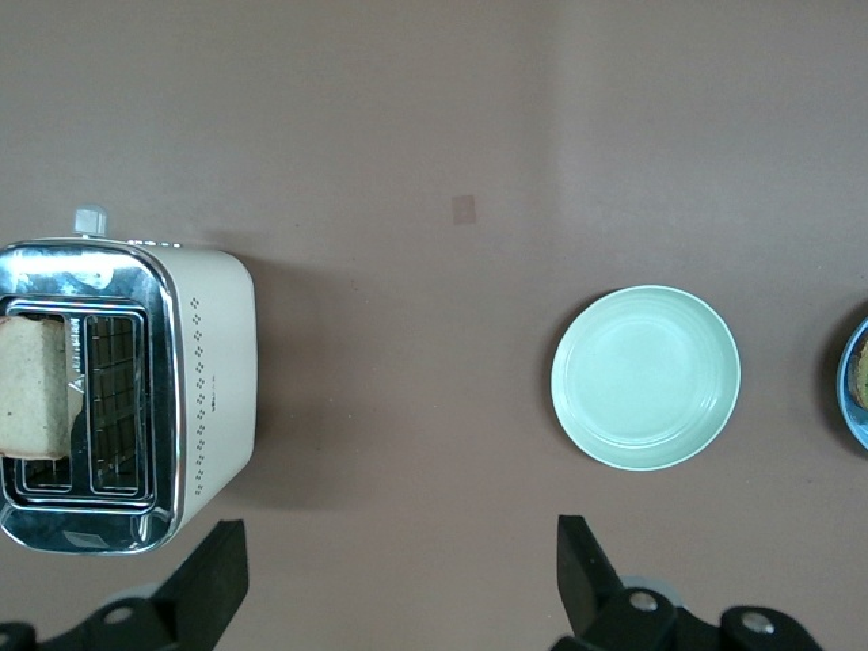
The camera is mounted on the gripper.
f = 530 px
[request] What's the horizontal offset of the toaster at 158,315 from the tool tip in this view?
[reply] 198 millimetres to the left.
[request] What's the horizontal offset of the slice at 34,421 from the tool tip in this view?
[reply] 289 millimetres to the left.
[request] I want to point straight at the toaster. In my camera view, up or down?
[reply] Up.
